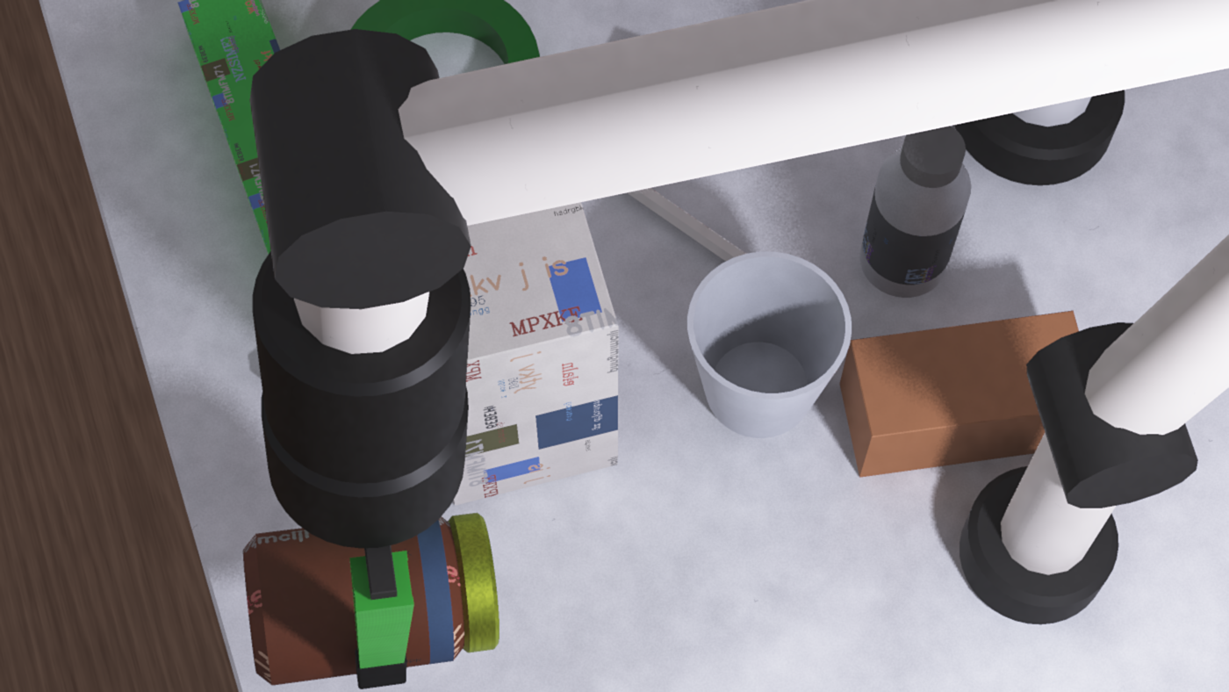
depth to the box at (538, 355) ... 87.5 cm
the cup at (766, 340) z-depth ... 104.0 cm
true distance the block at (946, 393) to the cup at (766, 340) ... 10.8 cm
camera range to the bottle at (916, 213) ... 98.2 cm
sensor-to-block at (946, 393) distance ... 97.5 cm
